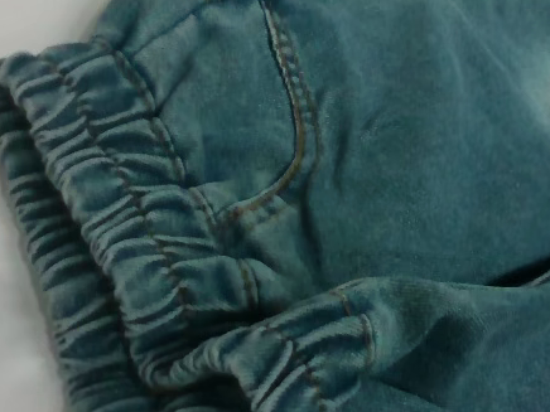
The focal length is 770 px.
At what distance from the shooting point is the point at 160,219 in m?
0.22

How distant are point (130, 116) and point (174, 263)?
0.180ft

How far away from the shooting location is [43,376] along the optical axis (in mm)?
205

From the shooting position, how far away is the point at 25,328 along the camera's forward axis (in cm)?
20.9

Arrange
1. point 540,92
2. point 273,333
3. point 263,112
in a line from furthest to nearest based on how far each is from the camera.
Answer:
point 540,92 → point 263,112 → point 273,333

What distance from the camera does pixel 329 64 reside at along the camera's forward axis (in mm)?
314

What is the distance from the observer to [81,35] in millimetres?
268

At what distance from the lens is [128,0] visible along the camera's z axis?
26.5 centimetres

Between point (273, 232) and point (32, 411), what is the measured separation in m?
0.09

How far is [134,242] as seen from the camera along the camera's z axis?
211 mm

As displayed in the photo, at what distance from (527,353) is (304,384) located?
12.1cm

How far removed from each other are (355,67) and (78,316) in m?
0.17

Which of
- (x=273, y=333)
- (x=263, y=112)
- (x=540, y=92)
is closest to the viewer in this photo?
(x=273, y=333)

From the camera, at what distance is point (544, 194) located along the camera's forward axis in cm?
33.0

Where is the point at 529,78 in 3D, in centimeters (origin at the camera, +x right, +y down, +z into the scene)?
(12.8, -6.4, 39.2)

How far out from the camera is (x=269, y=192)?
0.862ft

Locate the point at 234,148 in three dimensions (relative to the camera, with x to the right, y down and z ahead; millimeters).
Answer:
(-14, -20, 266)

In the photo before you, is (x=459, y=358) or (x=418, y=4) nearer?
(x=459, y=358)

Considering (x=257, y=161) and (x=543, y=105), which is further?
(x=543, y=105)

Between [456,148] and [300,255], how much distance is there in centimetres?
10.4

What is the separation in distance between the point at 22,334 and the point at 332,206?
0.374 ft

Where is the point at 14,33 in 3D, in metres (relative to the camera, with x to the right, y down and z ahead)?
(-0.085, -0.056, 0.255)

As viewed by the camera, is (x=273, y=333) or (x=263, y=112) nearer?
(x=273, y=333)
